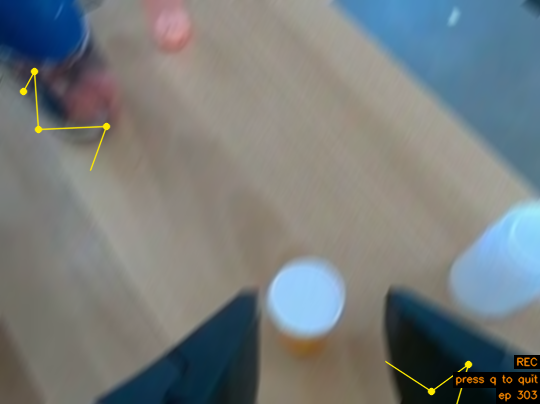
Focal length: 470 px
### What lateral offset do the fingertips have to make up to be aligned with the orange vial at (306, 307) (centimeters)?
left 0.3 cm

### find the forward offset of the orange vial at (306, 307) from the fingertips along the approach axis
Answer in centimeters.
4.8 cm

